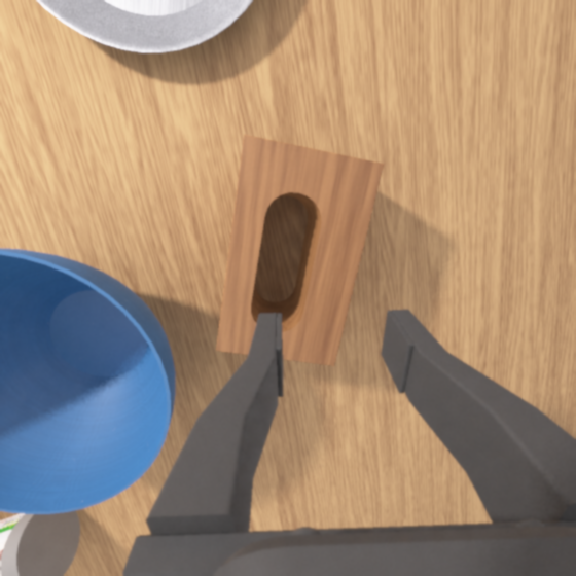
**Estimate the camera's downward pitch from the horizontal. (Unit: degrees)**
74

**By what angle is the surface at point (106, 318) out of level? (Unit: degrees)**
0

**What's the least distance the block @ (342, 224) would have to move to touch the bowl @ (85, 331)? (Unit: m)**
0.028

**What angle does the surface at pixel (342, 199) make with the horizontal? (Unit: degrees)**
0

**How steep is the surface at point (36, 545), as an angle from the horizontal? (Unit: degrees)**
90

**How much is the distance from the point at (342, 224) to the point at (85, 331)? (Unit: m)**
0.234

